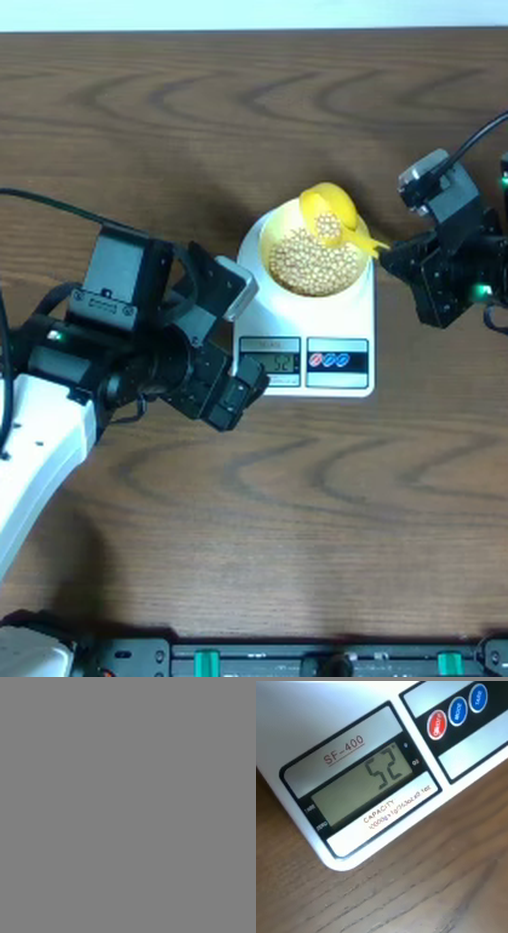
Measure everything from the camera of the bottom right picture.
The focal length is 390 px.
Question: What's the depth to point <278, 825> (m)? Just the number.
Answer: 0.206

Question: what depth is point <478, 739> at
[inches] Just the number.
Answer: 8.4

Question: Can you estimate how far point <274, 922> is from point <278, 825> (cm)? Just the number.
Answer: 5.0

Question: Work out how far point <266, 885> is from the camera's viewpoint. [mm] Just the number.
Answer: 203

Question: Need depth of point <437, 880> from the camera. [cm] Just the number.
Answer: 22.3

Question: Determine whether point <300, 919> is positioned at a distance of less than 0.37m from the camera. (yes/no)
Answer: Yes

